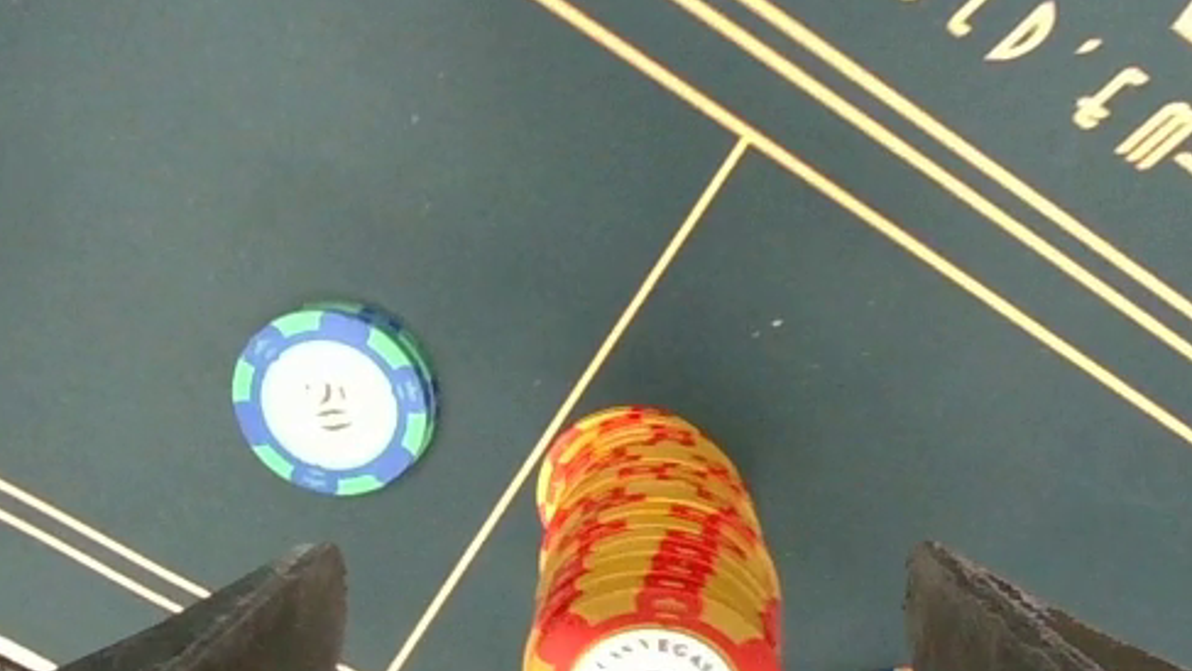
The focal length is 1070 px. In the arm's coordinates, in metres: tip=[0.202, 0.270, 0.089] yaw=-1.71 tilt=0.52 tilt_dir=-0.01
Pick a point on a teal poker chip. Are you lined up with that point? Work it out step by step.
Teal poker chip: at (331, 368)
Where the gripper would land: (621, 591)
Offset right in the picture ≈ -0.061 m
Offset up in the picture ≈ 0.020 m
Picture right, in the arm's axes = (cos(yaw), sin(yaw)) = (cos(-1.71), sin(-1.71)) = (-0.139, -0.990)
Picture up, in the arm's axes = (-sin(yaw), cos(yaw)) = (0.990, -0.139)
Move = offset right * picture right + offset up * picture up = -0.061 * (-0.139, -0.990) + 0.020 * (0.990, -0.139) = (0.028, 0.058) m
New position = tip + move = (0.202, 0.270) + (0.028, 0.058) = (0.230, 0.328) m
Distance to move = sqrt(0.028^2 + 0.058^2) = 0.064 m
Lined up (within 0.02 m)? 0.064 >= 0.02, so no
